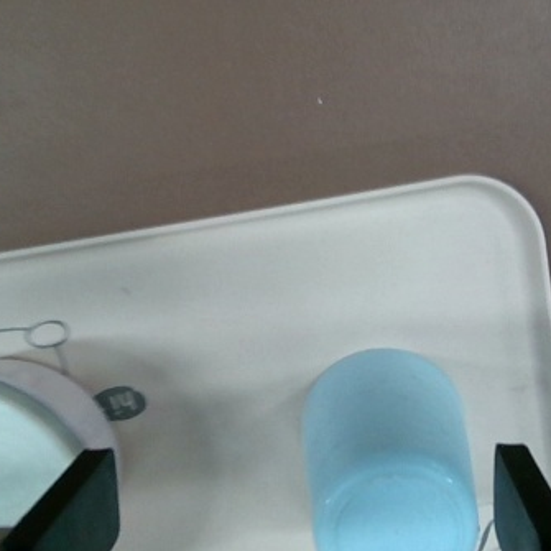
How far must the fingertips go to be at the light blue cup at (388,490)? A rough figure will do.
The light blue cup at (388,490) is 2 in away.
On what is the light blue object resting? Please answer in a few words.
On a whitish tray
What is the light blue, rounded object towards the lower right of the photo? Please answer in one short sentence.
It is a light blue cup.
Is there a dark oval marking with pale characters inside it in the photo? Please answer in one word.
Yes
